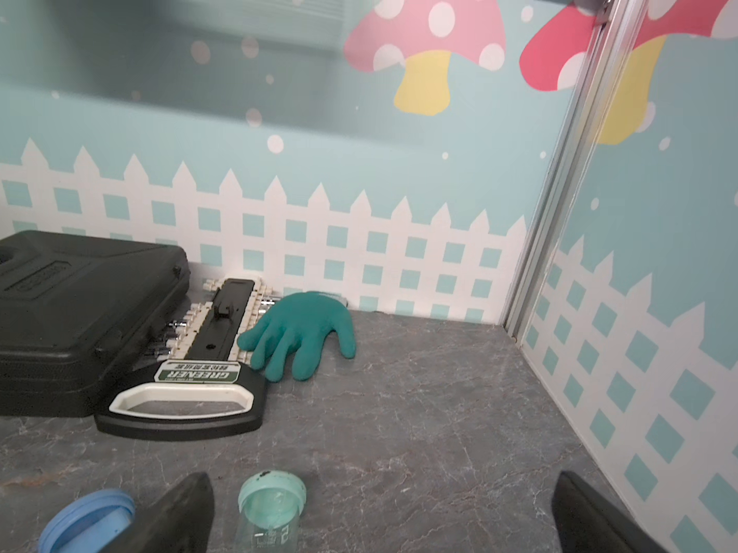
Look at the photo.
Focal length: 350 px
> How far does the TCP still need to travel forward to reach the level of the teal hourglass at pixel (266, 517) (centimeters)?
7.8 cm or so.
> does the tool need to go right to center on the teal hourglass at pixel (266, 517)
no
